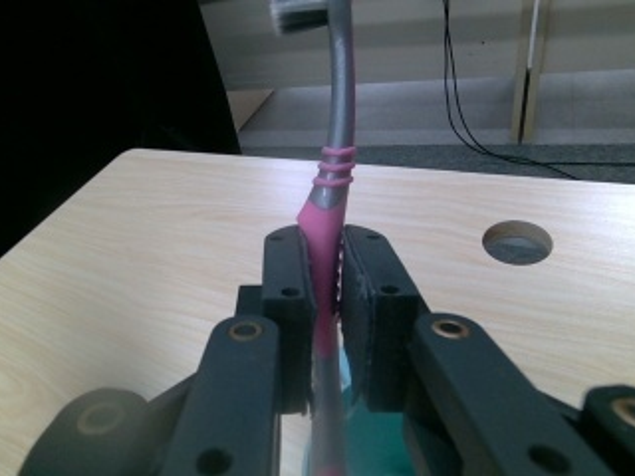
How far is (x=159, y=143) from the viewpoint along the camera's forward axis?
1.168 m

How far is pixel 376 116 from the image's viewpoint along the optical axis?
1818 millimetres

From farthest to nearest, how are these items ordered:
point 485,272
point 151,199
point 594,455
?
point 151,199 > point 485,272 > point 594,455

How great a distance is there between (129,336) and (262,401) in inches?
14.23

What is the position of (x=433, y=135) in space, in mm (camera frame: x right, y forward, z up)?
(438, 1682, 390)

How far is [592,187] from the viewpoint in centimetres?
38.3

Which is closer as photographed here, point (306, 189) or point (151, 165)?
point (306, 189)

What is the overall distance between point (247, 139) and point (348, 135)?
196.5 cm

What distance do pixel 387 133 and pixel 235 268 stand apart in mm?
1448

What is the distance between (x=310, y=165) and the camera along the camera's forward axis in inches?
19.69

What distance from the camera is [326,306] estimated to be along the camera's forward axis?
0.107 m

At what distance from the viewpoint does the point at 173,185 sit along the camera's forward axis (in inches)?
21.17

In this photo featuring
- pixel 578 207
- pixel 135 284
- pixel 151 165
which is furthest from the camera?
pixel 151 165

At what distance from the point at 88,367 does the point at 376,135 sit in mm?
1553

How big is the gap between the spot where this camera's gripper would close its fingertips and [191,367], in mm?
261

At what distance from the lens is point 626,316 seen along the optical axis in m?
0.294

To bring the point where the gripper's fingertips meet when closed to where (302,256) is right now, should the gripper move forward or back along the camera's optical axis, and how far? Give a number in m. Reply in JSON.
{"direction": "back", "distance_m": 0.021}

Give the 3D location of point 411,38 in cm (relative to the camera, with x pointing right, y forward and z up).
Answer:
(30.4, 143.0, 65.2)

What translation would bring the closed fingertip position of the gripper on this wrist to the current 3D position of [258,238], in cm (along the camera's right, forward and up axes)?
(-5.9, 31.4, 0.5)

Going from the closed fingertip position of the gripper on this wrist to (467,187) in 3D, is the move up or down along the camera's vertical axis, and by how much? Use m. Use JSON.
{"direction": "up", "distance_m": 0.054}

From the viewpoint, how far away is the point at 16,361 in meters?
0.377

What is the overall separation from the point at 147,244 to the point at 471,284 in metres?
0.329

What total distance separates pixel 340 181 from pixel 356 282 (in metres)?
0.024

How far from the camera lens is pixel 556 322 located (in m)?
0.301

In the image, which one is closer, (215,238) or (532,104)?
(215,238)

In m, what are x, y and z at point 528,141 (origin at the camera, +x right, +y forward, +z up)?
(0.718, 1.531, 0.330)

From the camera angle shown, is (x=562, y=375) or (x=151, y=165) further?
(x=151, y=165)
